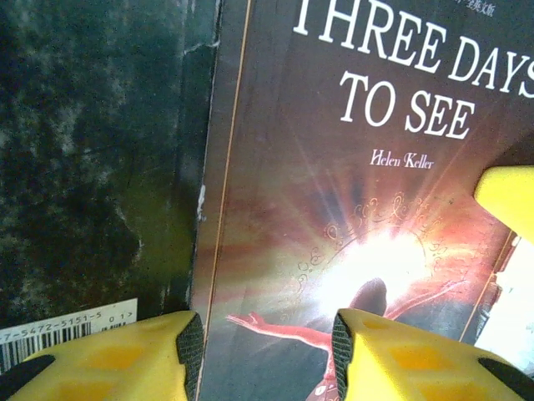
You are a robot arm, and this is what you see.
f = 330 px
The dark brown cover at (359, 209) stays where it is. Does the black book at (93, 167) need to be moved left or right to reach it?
right
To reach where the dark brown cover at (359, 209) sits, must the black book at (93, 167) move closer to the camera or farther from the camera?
farther
